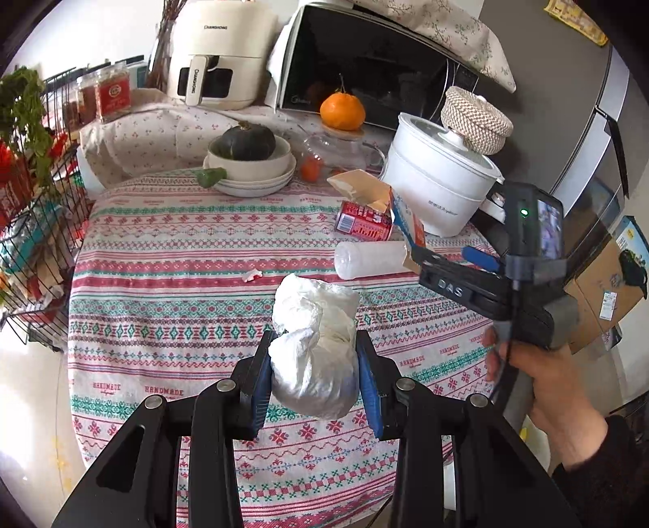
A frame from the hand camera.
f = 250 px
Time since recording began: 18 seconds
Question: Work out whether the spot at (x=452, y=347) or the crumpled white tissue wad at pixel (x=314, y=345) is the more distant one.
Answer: The spot at (x=452, y=347)

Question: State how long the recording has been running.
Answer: The recording has been running for 18 seconds.

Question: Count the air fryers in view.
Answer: Just one

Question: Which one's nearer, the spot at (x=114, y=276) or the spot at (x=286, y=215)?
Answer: The spot at (x=114, y=276)

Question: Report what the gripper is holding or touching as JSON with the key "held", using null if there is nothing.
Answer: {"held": "crumpled white bundle"}

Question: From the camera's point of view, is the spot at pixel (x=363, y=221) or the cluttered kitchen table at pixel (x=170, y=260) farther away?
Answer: The spot at pixel (x=363, y=221)

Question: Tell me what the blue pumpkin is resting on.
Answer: The pumpkin is orange, not blue, and it rests on top of a glass teapot.

